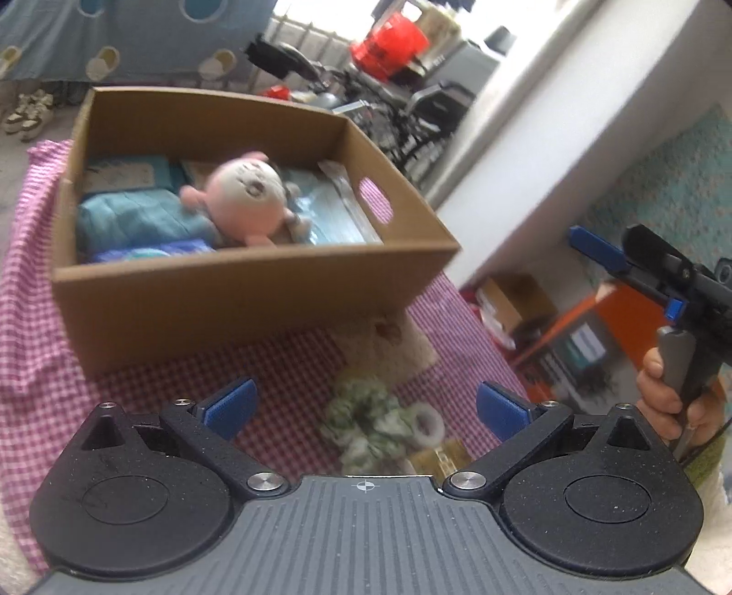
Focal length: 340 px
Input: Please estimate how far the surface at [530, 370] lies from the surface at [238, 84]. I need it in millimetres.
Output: My estimate is 1771 mm.
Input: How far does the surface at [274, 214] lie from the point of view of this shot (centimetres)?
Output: 33.7 cm from the camera.
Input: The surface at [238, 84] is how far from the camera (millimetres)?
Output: It's about 1389 mm away.
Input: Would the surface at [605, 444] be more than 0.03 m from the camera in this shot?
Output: Yes
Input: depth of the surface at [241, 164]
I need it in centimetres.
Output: That's 32.4 cm.
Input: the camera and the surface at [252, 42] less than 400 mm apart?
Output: No
